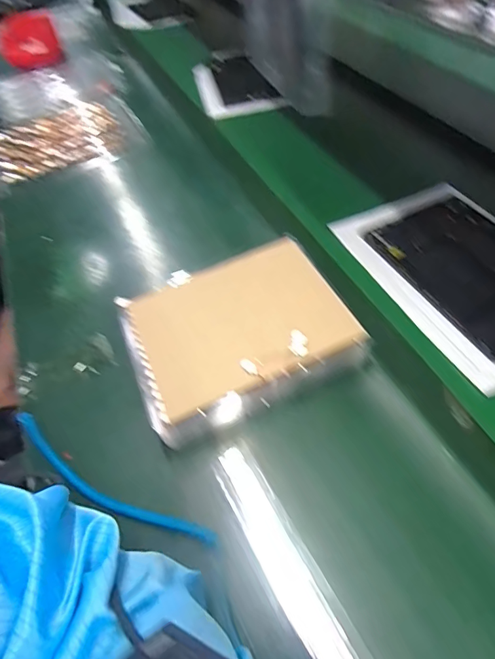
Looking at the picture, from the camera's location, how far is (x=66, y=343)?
19.01 inches

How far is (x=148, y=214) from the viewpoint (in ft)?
2.160

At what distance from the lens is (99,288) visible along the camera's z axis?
1.728 ft

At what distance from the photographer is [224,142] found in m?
0.660

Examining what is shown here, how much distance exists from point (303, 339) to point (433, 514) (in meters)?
0.183

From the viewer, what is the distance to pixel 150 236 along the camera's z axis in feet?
2.007

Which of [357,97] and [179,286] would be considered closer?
[179,286]

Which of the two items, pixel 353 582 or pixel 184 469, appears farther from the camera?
pixel 184 469

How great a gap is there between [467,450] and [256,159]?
49.8 cm

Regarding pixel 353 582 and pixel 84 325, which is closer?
pixel 353 582

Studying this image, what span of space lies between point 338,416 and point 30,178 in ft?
2.150

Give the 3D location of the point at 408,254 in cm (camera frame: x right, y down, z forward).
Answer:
(20.5, -9.5, 51.7)

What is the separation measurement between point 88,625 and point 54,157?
0.749 m

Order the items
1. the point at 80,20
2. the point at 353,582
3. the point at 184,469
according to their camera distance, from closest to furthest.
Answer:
the point at 353,582, the point at 184,469, the point at 80,20

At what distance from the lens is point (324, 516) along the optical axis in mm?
357

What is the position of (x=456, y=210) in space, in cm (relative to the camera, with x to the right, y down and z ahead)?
(28.3, -16.1, 55.1)

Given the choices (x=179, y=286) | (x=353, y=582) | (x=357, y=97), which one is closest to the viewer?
(x=353, y=582)

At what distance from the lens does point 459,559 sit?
320 millimetres

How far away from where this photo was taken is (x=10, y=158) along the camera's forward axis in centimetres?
74.2

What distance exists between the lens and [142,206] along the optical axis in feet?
2.187

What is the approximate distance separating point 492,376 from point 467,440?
0.076 m

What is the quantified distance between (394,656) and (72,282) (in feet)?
1.688

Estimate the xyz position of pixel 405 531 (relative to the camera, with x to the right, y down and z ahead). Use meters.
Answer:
(0.132, 0.168, 0.340)
